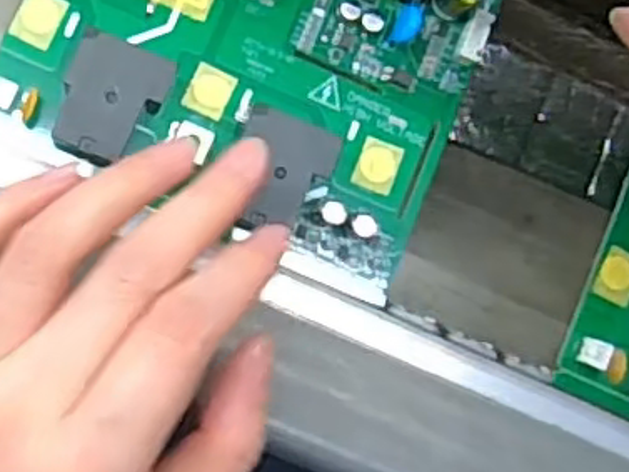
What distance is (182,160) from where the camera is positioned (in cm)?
21.9

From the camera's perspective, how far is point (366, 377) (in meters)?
0.267

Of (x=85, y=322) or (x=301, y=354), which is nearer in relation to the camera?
(x=85, y=322)

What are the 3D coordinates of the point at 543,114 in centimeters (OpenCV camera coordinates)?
(9.3, -5.1, 39.4)

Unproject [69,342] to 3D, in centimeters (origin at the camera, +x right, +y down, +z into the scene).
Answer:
(-5.3, 2.3, 19.8)

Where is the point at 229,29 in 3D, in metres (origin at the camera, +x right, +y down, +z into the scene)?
(-0.025, -0.060, 0.266)

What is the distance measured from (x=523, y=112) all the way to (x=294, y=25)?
0.150 metres

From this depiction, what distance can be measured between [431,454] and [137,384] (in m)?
0.107

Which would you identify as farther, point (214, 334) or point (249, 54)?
point (249, 54)

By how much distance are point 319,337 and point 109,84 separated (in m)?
0.091

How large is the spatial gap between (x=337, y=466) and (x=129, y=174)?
0.343 ft

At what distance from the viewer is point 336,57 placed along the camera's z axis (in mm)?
274

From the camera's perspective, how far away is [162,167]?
0.709 ft

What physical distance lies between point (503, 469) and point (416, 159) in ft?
0.297

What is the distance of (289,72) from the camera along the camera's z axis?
0.271 metres

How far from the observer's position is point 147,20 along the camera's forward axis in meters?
0.260

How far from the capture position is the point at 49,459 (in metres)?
0.191

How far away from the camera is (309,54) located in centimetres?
27.3

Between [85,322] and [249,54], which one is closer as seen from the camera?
[85,322]

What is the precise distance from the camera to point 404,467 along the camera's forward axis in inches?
10.61

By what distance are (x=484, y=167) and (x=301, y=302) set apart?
0.525ft
